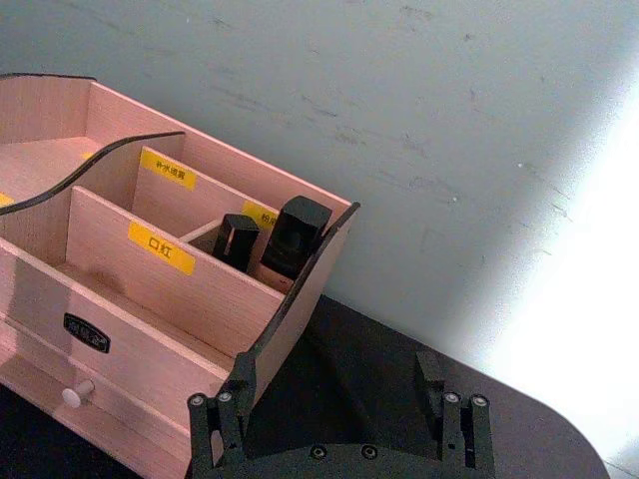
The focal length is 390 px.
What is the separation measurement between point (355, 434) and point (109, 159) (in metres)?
0.266

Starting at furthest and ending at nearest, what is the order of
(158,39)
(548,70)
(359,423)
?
(158,39) > (548,70) > (359,423)

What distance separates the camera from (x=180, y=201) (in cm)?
30.1

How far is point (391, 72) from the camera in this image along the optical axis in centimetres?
35.6

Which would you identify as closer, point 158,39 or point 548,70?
point 548,70

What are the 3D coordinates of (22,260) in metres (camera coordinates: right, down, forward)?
(-0.154, 0.011, 0.203)

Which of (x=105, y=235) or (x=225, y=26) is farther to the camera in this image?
(x=225, y=26)

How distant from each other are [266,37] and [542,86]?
252mm

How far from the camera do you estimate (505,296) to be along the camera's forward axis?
39.8 centimetres

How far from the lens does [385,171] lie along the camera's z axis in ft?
1.276

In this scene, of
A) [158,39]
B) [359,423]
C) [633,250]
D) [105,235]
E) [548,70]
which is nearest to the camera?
[105,235]

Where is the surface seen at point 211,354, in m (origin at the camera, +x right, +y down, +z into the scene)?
(-0.069, 0.075, 0.254)

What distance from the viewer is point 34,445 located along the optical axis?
0.696ft

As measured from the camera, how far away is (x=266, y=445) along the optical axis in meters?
0.258

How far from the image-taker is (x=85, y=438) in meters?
0.221

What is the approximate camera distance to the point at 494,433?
346mm

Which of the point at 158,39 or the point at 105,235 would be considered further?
the point at 158,39

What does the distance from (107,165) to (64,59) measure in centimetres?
27.5

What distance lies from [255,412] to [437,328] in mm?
235

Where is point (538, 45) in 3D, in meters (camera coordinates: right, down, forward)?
(0.181, -0.159, 0.318)

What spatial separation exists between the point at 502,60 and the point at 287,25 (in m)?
0.195

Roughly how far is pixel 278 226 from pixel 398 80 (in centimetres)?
20.7

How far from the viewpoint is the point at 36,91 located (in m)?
0.316
